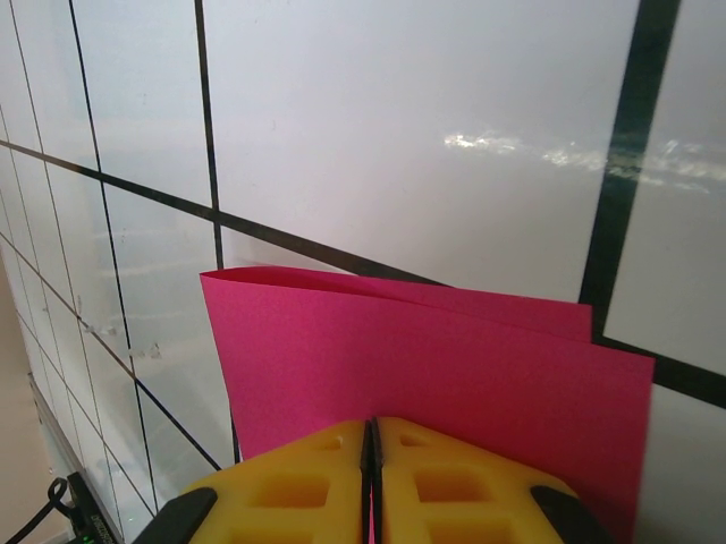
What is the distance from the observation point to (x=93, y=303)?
0.252 m

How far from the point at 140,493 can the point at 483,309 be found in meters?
0.295

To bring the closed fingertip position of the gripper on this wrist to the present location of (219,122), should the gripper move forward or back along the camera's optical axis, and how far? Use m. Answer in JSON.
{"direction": "forward", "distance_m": 0.020}

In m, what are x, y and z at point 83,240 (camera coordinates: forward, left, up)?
(0.237, 0.149, 0.019)

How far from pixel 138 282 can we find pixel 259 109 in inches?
4.65

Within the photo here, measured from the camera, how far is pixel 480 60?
62 mm

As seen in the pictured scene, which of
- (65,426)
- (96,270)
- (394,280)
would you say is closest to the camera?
(394,280)

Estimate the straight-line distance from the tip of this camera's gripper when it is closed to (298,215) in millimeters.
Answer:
51

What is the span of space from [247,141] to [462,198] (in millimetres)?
60

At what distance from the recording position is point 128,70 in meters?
0.145

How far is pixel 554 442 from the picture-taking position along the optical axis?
0.067 meters

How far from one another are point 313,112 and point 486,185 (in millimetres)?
40

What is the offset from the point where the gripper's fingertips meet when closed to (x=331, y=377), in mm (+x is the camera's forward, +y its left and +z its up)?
(3, 9, 13)

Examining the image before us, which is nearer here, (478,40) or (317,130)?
(478,40)

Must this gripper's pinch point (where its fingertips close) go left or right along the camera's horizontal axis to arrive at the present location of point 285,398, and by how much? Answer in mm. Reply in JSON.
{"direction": "left", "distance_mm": 21}

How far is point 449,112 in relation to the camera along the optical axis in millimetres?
67

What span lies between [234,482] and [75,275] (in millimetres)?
258

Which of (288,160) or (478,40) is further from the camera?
(288,160)

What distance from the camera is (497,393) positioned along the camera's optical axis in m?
0.072

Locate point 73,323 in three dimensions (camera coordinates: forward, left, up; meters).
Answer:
(0.308, 0.201, -0.032)

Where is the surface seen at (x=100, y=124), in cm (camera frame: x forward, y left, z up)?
(17.7, 10.4, 6.1)

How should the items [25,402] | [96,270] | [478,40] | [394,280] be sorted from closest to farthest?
1. [478,40]
2. [394,280]
3. [96,270]
4. [25,402]

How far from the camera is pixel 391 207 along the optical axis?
0.079 metres

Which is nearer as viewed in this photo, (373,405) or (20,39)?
(373,405)

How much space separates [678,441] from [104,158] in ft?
0.669

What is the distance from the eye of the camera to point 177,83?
12.4 centimetres

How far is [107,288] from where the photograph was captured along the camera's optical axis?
0.733 feet
